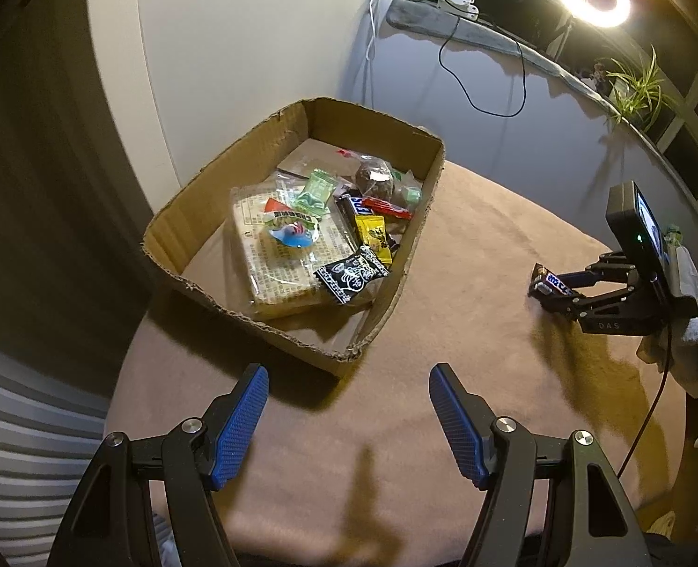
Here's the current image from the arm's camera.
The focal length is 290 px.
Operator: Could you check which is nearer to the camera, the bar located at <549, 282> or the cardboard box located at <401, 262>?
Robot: The cardboard box.
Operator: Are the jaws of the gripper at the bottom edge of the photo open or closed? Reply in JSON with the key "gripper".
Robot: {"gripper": "open"}
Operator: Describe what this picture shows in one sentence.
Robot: A gripper's two blue-padded jaws are over a brown-covered table with an open cardboard box of wrapped snacks, while another gripper at the right holds a small wrapped bar.
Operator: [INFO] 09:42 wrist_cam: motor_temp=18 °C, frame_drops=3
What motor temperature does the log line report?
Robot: 18 °C
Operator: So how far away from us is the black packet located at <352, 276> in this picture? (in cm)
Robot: About 19.2 cm.
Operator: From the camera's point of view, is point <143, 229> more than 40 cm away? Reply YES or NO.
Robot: NO.
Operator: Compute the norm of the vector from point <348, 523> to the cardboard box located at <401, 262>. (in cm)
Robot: About 18.6 cm.
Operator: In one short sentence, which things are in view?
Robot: In view are a cardboard box, wrapped snacks, two grippers, a cable, a lit ring-shaped lamp and a green plant.
